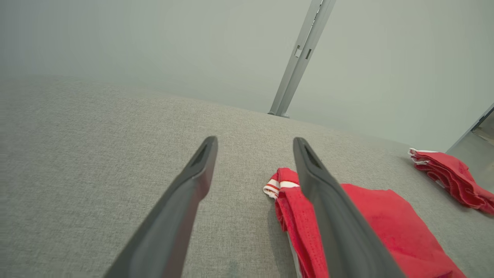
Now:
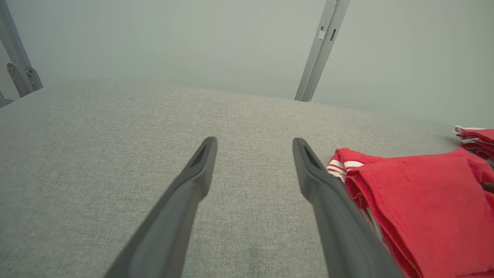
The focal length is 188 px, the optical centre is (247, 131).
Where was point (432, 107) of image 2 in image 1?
[394, 127]
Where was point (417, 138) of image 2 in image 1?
[375, 157]
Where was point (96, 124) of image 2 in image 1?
[50, 128]
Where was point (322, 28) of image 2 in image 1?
[298, 47]
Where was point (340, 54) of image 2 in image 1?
[314, 72]
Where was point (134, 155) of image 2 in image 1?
[89, 165]
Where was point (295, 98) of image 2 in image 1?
[270, 110]
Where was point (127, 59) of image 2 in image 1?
[98, 56]
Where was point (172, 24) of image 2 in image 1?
[150, 26]
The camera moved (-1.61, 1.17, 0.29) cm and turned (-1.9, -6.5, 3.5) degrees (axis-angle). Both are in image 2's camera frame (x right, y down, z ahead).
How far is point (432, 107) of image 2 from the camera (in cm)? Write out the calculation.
In image 1: (394, 127)
Lens distortion: too large to triangulate
Depth by eye ~ 78.3 cm
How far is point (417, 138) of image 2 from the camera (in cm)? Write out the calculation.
In image 1: (375, 157)
Lens distortion: too large to triangulate
Depth by eye ~ 36.3 cm
